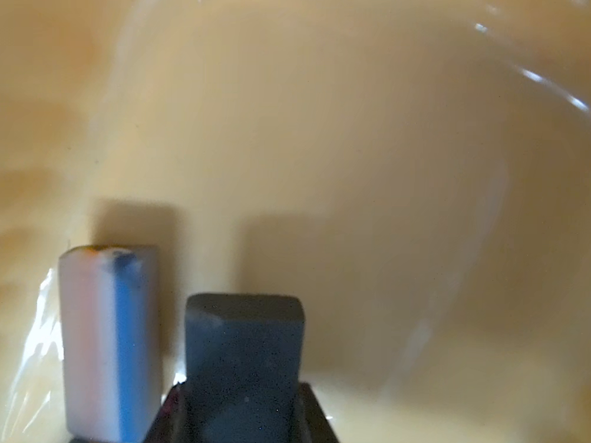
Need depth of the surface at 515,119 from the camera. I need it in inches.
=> 3.8
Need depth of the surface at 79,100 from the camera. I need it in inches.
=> 3.3
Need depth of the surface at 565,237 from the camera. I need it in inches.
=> 4.1
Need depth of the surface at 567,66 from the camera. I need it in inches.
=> 3.6
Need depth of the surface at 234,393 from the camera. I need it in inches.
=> 3.3
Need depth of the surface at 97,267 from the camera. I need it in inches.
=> 3.5
